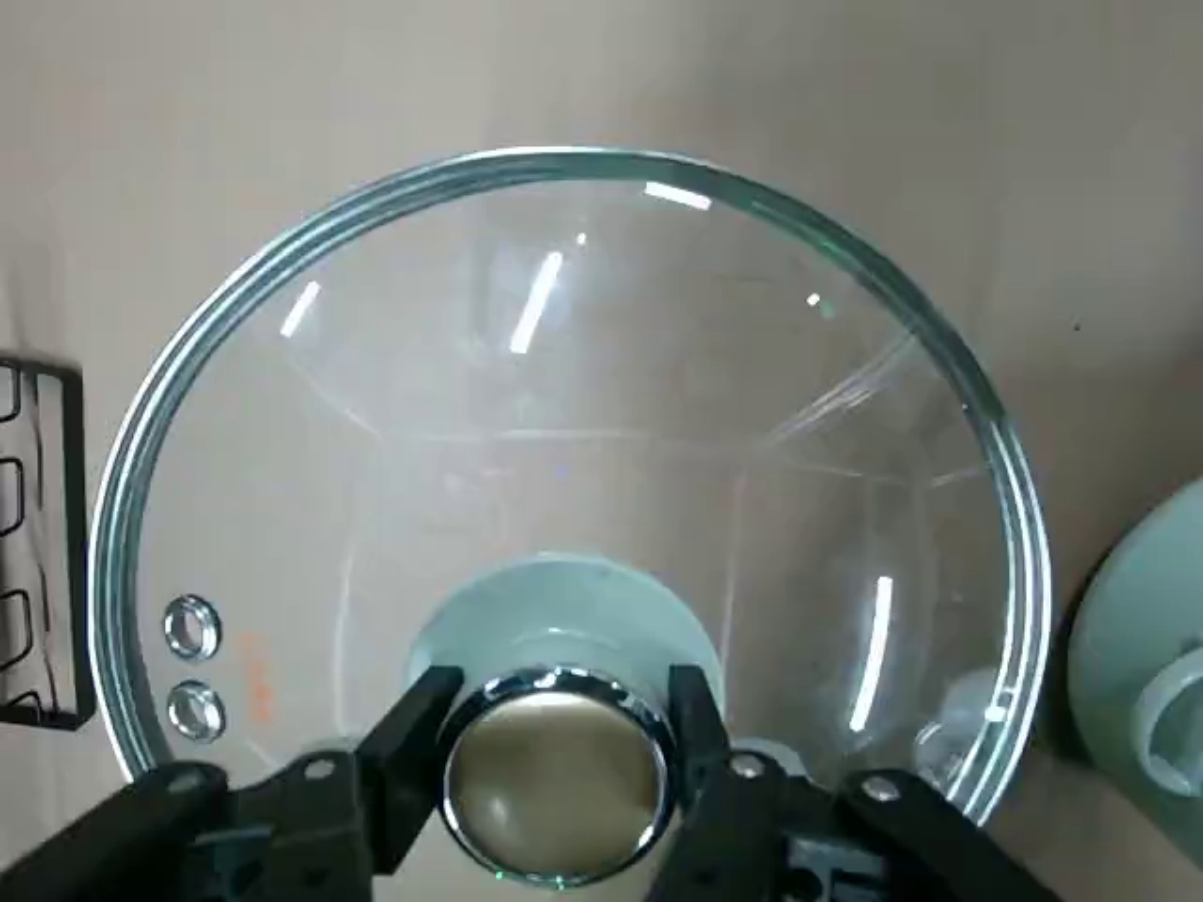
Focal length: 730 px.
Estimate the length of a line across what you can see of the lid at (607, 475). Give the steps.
Physical size ≈ 22.3 cm
Opposite edges: (113, 451), (1034, 497)
Apparent size = √((1034 − 113)² + (497 − 451)²) = 922 px
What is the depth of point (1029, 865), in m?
0.48
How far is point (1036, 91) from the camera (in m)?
0.36
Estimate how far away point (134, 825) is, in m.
0.09
